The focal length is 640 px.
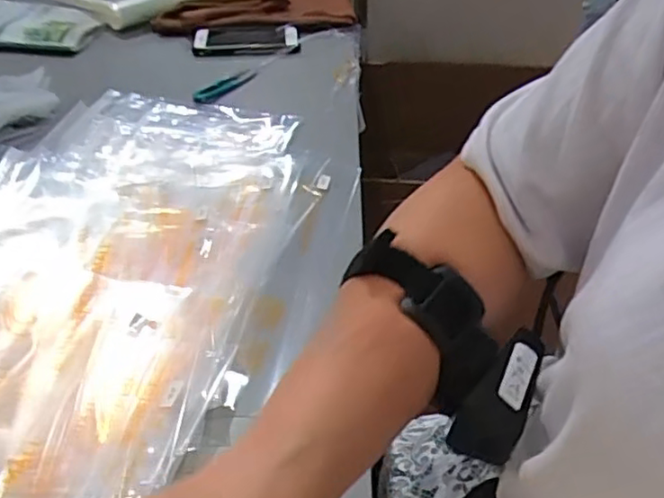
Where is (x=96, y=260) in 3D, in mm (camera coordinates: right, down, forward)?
(-184, 9, 500)

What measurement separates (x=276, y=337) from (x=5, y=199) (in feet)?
0.848

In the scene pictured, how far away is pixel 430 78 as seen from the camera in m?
1.092

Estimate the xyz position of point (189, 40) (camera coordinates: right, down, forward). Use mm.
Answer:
(-185, -271, 829)

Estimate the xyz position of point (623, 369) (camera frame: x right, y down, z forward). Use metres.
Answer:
(0.097, 0.040, 0.212)

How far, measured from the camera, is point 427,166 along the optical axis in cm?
125.7

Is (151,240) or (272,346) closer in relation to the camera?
(272,346)

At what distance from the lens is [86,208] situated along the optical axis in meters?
0.536

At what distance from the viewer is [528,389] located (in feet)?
1.019

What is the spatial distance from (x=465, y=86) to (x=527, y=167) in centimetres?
87.4

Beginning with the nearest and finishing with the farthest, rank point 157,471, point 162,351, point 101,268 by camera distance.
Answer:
point 157,471
point 162,351
point 101,268

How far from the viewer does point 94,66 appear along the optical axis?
2.709 feet

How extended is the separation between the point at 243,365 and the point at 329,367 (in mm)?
173

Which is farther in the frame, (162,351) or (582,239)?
(162,351)

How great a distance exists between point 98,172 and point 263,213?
153mm

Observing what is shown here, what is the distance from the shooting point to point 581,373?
0.756ft

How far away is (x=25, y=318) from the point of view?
45.2cm

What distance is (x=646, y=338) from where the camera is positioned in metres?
0.205

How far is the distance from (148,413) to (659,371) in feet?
0.989

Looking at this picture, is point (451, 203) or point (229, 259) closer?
point (451, 203)

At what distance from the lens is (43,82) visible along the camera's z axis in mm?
686

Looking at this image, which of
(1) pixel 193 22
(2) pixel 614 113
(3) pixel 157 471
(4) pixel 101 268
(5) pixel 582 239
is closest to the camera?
(2) pixel 614 113

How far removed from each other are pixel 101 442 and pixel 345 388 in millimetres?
200
